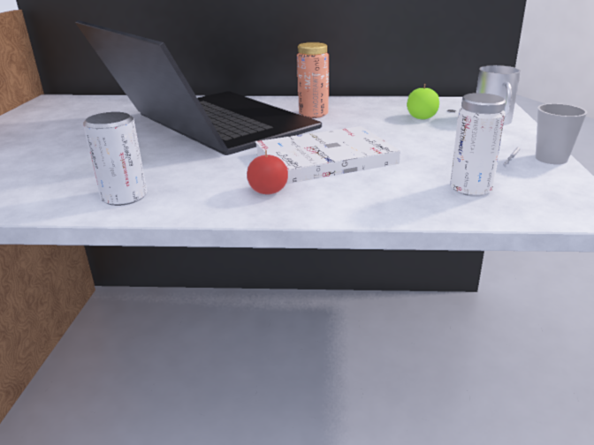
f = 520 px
Operator: is the jar located at column 477, row 144 further away than 0.5m from cam
Yes or no?
Robot: yes
Operator: What depth would a depth sensor at the camera report for the can located at column 116, row 157, in m?
Robot: 0.729m
Operator: How much distance separates the camera from the laptop located at column 178, row 101, in m?
Robot: 0.913m
Operator: How far from the camera would you say the spot at pixel column 283, row 131 is, in m?
Robot: 1.010m
Operator: Depth ordering question: the spot at pixel column 39, row 24 in front of the spot at pixel column 449, row 442 relative to the camera? Yes or no?
Robot: no
Operator: Where along the depth axis is the spot at pixel column 280, row 147, counting from the camera, in m?
Robot: 0.893m
Operator: What distance is the spot at pixel column 411, row 290 from the camera at, in m?
Robot: 1.571m
Operator: For this image, is the spot at pixel column 482, row 72 less than 0.7m away from the camera? Yes or no?
Robot: no
